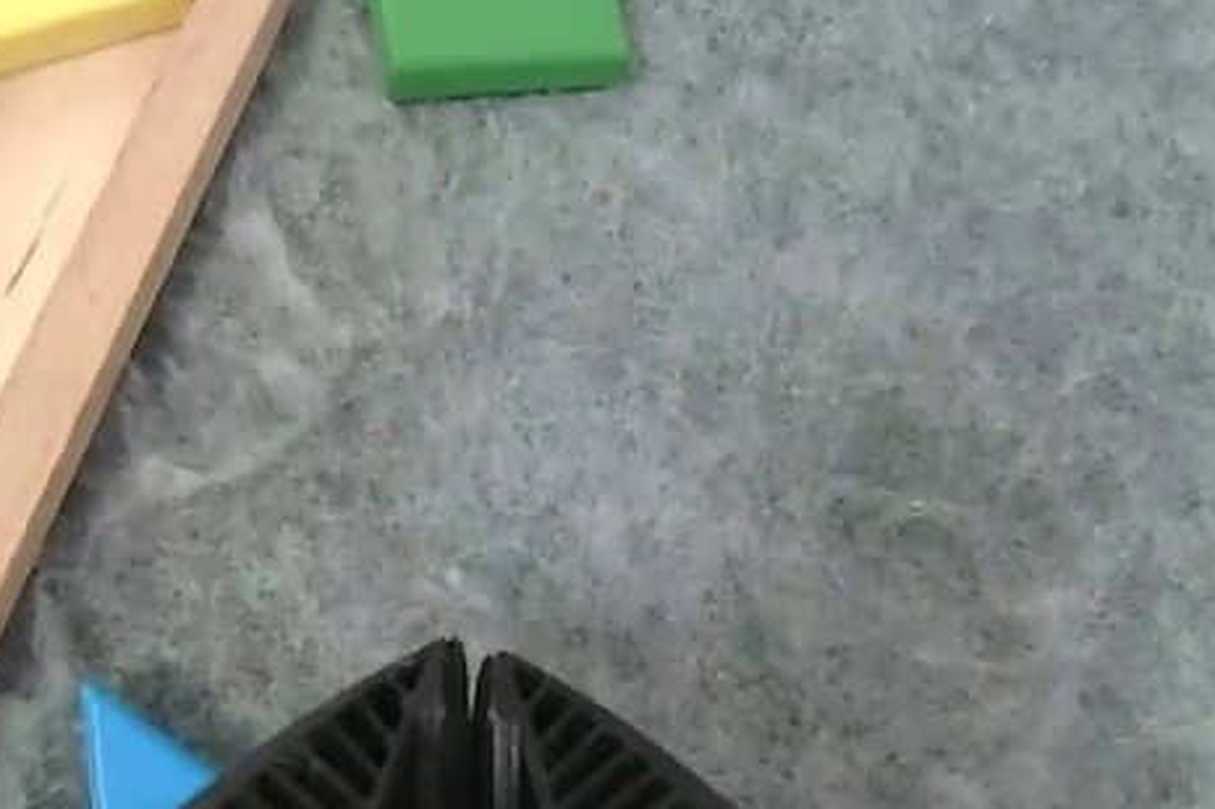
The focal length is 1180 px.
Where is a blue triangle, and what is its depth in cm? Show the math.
Pixel: (142, 776)
Edge pixels: (90, 776), (202, 764)
Apparent size = sqrt((202 - 90)^2 + (776 - 764)^2) = 113 px
Actual size: about 1.2 cm
Distance = focal length * actual size / apparent size = 1180 * 1.2 / 113 = 12.5 cm
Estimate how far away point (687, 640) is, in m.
0.165
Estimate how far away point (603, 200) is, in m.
0.176
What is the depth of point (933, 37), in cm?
19.4
